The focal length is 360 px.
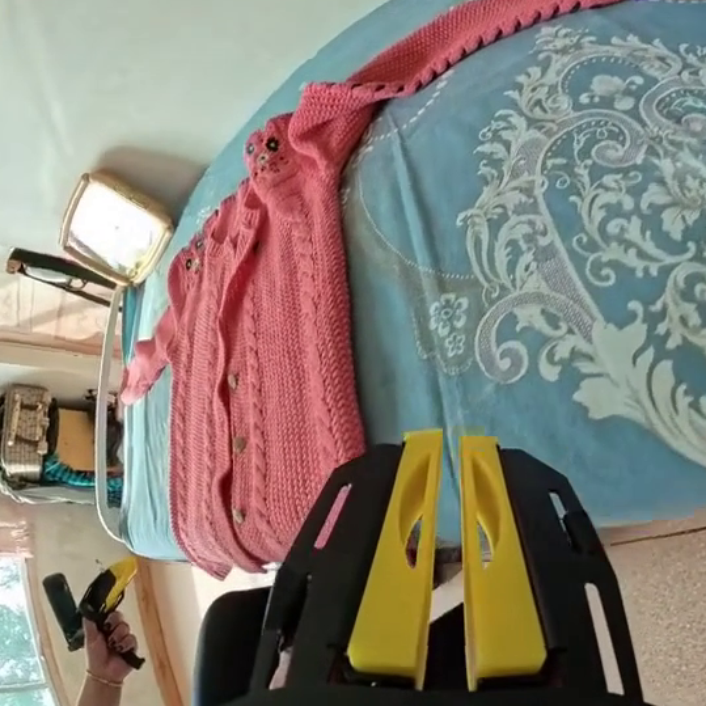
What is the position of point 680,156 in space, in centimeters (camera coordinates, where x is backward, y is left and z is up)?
(-17.9, -21.6, 16.3)

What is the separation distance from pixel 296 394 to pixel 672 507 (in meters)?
0.35

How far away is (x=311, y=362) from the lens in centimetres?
37.5

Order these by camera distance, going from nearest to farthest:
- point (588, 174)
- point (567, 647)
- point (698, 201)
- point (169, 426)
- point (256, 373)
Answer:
point (567, 647) → point (698, 201) → point (588, 174) → point (256, 373) → point (169, 426)

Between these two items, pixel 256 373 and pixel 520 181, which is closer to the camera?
pixel 520 181

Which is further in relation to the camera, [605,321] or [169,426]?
[169,426]

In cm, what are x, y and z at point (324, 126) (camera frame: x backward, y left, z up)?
(-48.4, 5.5, 31.9)

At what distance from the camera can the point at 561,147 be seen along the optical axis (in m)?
0.26

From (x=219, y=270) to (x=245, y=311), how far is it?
0.591 feet

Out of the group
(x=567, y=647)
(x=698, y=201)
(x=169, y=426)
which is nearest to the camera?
(x=567, y=647)

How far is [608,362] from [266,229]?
49.1 centimetres

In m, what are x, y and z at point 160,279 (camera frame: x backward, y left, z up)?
(-1.039, 0.569, 0.234)

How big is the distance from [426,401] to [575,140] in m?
0.25

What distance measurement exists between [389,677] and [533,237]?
0.28 m

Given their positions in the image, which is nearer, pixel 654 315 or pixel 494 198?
pixel 654 315

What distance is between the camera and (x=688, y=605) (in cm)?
36.7

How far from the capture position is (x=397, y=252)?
351mm

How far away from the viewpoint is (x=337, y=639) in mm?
53

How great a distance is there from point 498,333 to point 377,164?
0.28 m

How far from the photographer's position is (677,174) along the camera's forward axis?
17.9cm

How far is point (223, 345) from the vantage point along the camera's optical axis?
538 mm

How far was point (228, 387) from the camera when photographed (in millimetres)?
519

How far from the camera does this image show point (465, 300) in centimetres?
27.9
